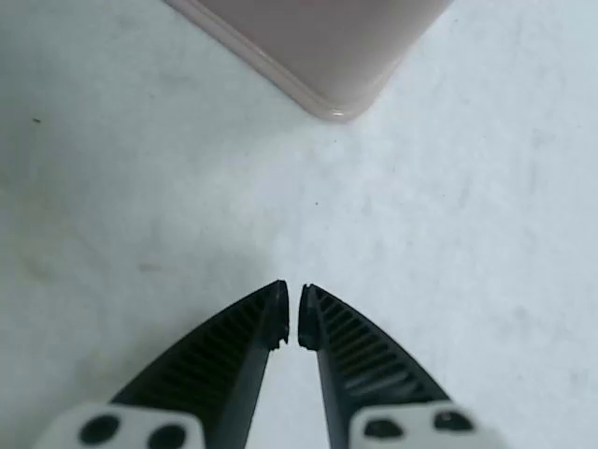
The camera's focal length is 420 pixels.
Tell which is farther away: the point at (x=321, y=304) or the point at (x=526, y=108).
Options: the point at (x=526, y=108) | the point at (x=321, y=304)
the point at (x=526, y=108)
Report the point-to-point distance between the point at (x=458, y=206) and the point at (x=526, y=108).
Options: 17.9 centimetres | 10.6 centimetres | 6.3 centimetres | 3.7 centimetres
6.3 centimetres
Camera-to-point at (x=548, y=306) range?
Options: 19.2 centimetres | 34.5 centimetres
19.2 centimetres
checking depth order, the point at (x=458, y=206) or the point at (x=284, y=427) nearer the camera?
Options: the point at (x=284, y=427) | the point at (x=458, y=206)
the point at (x=284, y=427)
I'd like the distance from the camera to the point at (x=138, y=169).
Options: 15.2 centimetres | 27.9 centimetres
15.2 centimetres
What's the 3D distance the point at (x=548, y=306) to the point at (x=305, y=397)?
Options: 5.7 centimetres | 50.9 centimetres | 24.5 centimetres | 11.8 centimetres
11.8 centimetres
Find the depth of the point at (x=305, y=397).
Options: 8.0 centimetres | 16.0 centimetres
16.0 centimetres
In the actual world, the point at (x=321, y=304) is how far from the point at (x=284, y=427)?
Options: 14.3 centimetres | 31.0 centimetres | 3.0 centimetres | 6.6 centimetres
6.6 centimetres
